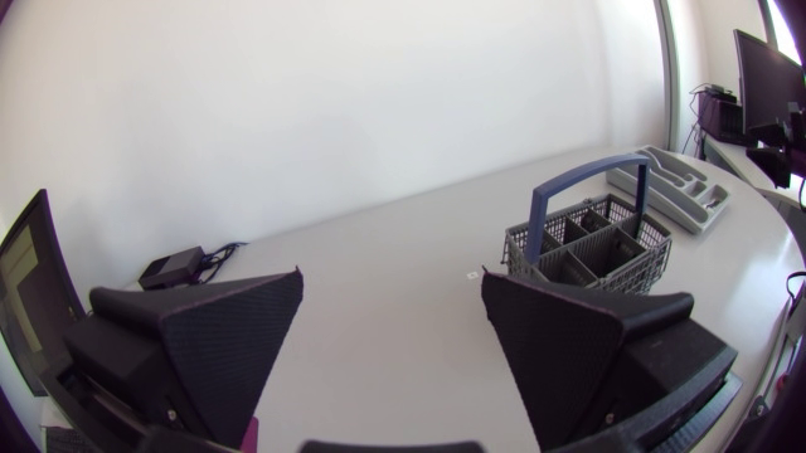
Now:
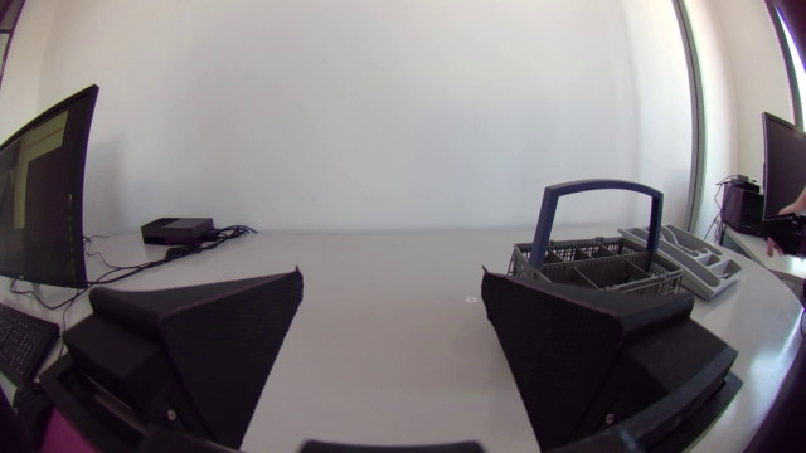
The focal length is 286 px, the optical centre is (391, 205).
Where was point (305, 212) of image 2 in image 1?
[287, 210]
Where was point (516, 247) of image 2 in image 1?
[508, 232]
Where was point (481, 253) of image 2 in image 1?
[470, 213]
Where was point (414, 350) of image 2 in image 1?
[435, 346]
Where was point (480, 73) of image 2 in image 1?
[430, 24]
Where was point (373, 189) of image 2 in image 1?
[347, 170]
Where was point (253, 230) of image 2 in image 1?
[244, 243]
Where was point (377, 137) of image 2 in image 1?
[337, 118]
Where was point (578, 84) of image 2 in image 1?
[536, 15]
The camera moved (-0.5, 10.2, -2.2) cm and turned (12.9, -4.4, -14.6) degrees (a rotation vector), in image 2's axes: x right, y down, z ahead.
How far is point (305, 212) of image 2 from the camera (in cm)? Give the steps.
In image 1: (287, 210)
Lens distortion: small
Without the rotation = (287, 210) rotated by (-12.9, 4.4, 14.6) degrees = (303, 250)
Shift in y = 250 - 212 = 38 px
Pixels from centre = 250 - 205 = 45 px
Depth = (focal length * move down - pixels from centre * move ahead) / shift = (286 * 10.2 - 45 * (-2.2)) / 38 = (2917.2 - (-99)) / 38 = 3016.2 / 38 = 79.4 cm
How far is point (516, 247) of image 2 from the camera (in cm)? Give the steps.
In image 1: (508, 232)
Lens distortion: too large to triangulate
Depth: about 33.7 cm
